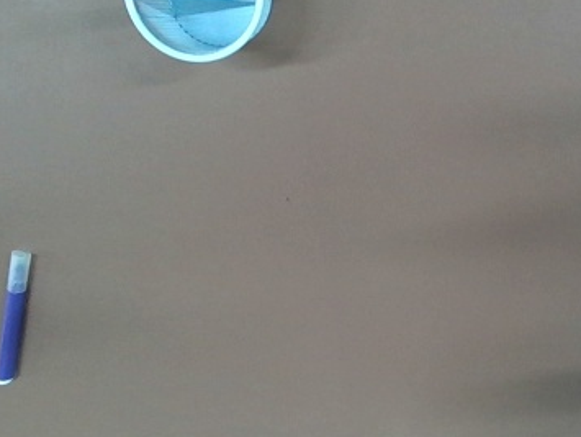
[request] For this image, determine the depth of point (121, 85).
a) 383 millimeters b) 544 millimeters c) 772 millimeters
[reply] b
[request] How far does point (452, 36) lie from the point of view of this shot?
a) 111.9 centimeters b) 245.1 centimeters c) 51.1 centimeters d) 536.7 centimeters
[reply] c
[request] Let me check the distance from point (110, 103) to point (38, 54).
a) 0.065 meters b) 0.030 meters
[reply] a
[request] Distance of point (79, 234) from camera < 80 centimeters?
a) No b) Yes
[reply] b
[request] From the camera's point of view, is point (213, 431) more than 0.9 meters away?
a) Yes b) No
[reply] b
